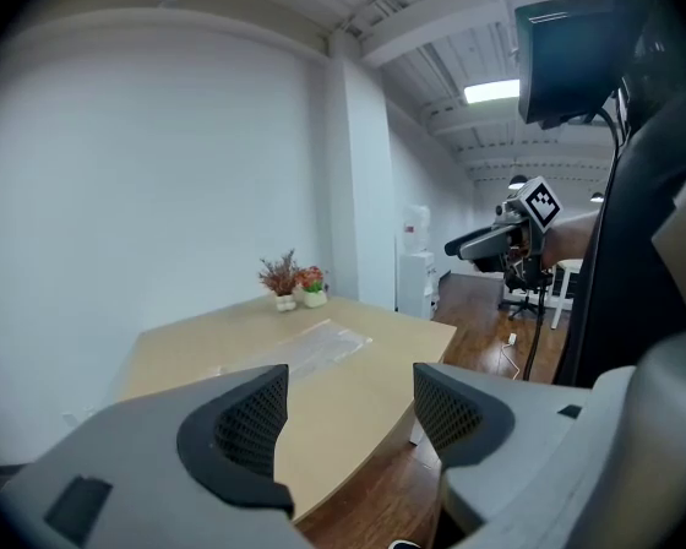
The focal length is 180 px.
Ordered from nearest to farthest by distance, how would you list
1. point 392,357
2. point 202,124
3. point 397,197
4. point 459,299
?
1. point 392,357
2. point 202,124
3. point 397,197
4. point 459,299

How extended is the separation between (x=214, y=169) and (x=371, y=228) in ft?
3.616

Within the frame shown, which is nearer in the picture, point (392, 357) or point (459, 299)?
point (392, 357)

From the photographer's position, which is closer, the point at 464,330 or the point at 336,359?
the point at 336,359

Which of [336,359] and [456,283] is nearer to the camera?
[336,359]

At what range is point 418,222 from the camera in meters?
1.660

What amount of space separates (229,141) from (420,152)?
2762mm

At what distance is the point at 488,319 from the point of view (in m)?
2.019

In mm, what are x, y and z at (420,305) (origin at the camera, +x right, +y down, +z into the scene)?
(794, 323, 1794)

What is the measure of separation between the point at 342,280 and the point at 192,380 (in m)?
1.174

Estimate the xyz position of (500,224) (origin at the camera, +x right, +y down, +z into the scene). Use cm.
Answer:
(24.8, -7.9, 23.3)

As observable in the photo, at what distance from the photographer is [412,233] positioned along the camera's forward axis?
172.5cm

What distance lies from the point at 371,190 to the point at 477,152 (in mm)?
4115

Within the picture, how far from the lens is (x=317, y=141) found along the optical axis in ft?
4.073

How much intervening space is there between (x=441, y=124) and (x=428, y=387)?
3.819 m

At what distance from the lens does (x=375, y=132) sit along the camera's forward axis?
130.0cm

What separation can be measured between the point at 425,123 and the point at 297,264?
10.459ft

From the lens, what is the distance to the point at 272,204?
1.095 metres

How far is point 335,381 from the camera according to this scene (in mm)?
419

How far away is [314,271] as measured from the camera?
87.5 cm

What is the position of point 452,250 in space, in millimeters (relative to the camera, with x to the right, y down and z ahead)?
(200, -44, 307)

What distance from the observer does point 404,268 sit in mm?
1804

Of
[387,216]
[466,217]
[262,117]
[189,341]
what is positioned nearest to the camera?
[189,341]
